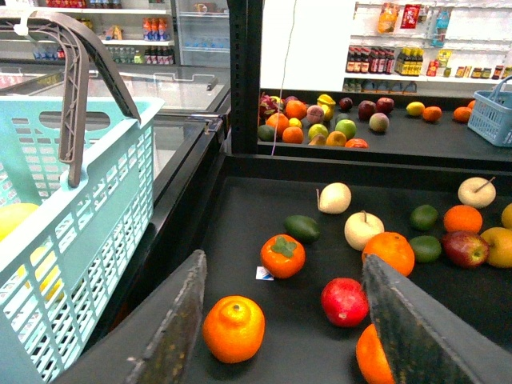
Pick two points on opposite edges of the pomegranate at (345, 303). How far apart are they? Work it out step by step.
Real span ≈ 8.0 cm
Edge pixels: (333, 279), (356, 325)
Span in pixels = √((356 - 333)² + (325 - 279)²) = 51 px
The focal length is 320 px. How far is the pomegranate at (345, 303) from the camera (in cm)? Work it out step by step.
Distance = focal length · real span / span in pixels = 320 · 8.0 / 51 = 50.2 cm
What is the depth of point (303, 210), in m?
0.829
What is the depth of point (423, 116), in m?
1.462
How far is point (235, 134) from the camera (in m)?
0.945
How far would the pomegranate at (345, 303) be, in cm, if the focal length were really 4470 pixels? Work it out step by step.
Distance = focal length · real span / span in pixels = 4470 · 8.0 / 51 = 701.2 cm
